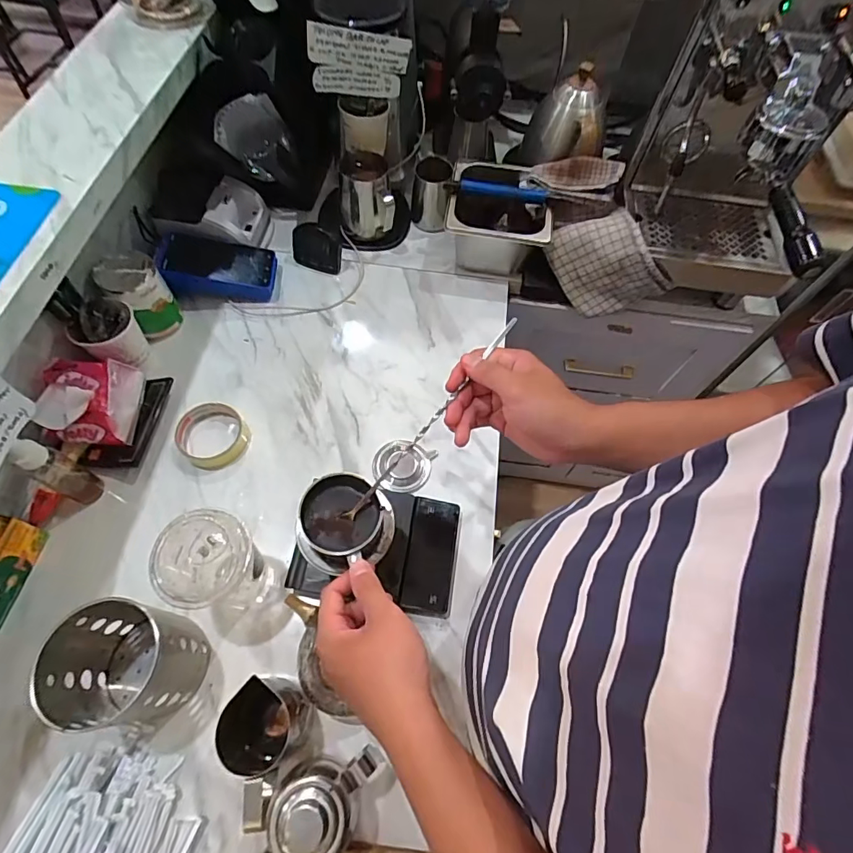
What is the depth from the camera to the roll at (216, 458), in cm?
62.4
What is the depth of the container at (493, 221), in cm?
77.5
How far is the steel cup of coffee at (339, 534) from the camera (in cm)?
44.4
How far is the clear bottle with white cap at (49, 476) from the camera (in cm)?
53.8
